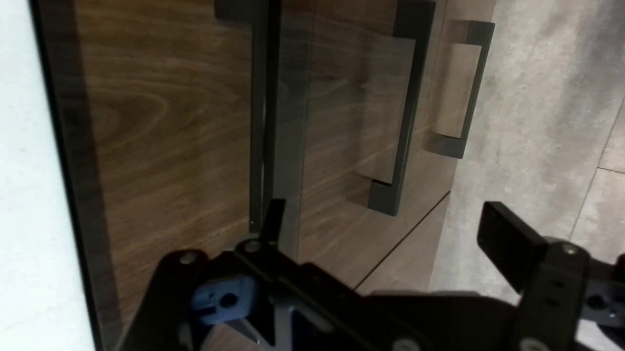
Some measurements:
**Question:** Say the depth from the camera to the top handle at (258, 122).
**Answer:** 7.0 in

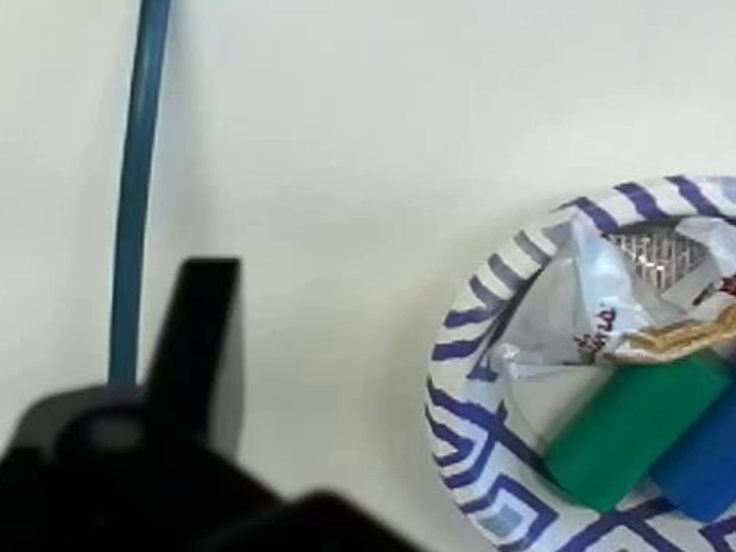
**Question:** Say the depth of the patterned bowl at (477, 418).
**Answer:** 16.4 in

